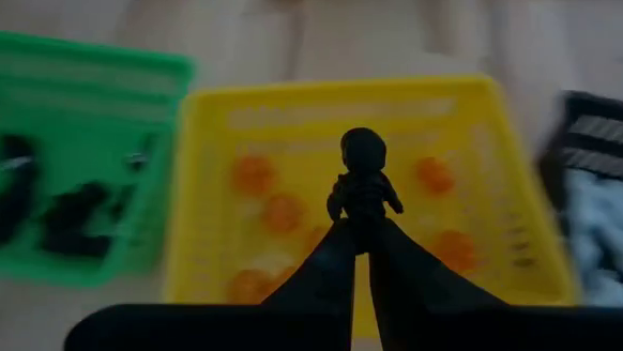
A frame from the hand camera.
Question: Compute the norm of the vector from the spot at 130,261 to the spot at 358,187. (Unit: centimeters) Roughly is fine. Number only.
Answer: 11

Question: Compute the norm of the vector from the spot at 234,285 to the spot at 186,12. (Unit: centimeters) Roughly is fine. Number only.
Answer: 22

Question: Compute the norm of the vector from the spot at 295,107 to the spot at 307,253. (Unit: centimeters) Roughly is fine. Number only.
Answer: 8

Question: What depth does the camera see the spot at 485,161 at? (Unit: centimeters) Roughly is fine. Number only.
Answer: 17

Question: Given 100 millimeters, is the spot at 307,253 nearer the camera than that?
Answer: No

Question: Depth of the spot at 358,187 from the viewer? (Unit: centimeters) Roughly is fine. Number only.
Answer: 10

